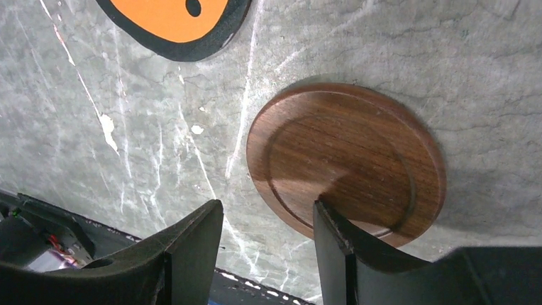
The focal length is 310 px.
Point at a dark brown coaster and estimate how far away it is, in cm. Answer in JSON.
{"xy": [341, 148], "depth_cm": 12.8}
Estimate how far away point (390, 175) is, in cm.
12.5
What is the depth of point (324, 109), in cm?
12.1
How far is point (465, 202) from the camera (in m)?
0.123
